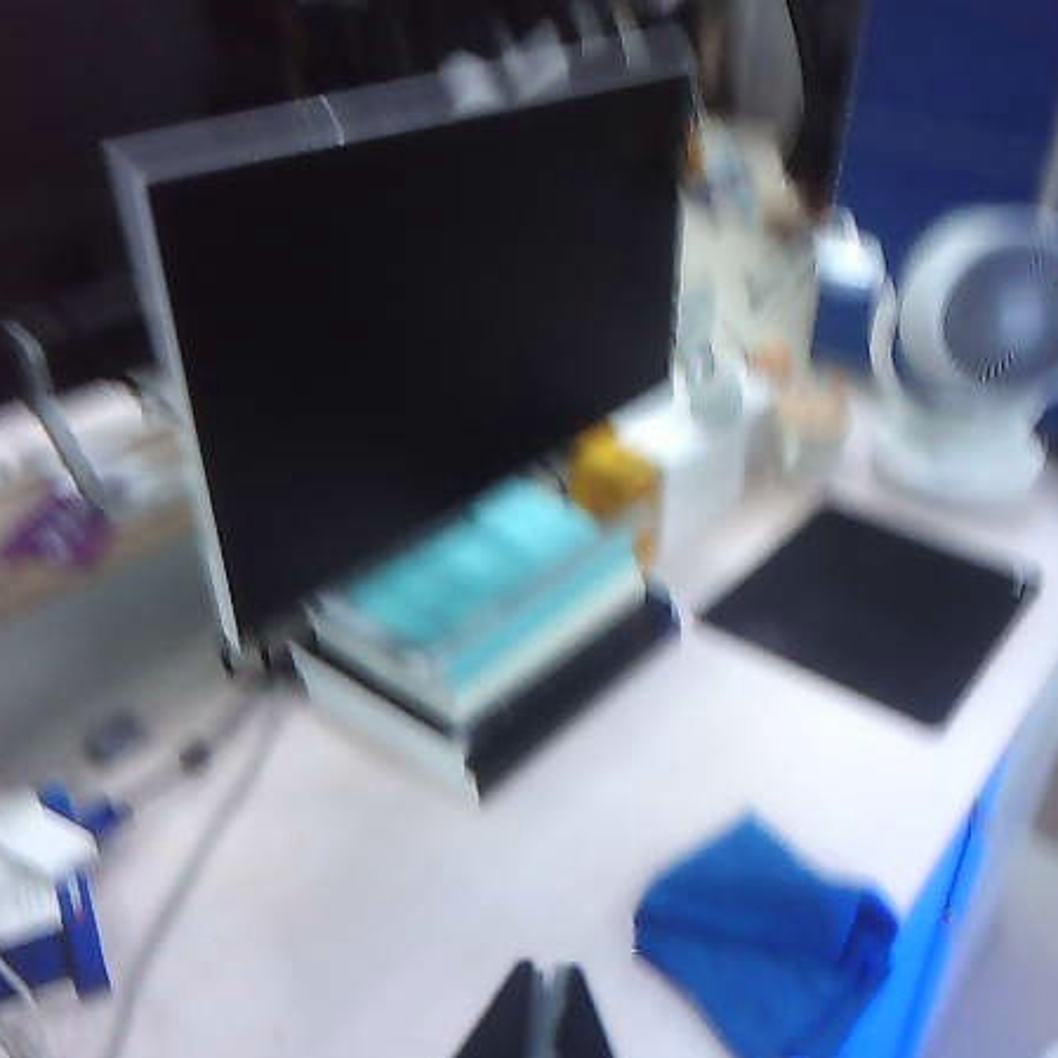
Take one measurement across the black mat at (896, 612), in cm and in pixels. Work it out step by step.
Physical size: about 25.9 cm
Edges: (771, 554), (991, 657)
Size in the image = sqrt((991 - 771)^2 + (657 - 554)^2) = 243 px
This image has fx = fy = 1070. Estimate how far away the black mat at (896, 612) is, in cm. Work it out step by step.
Depth = focal length * physical size / size in the image = 1070 * 25.9 / 243 = 114.0 cm
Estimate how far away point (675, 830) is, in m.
0.86
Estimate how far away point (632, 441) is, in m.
1.13
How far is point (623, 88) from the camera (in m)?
0.86
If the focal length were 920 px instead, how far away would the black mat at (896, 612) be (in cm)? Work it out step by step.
Depth = focal length * physical size / size in the image = 920 * 25.9 / 243 = 98.1 cm
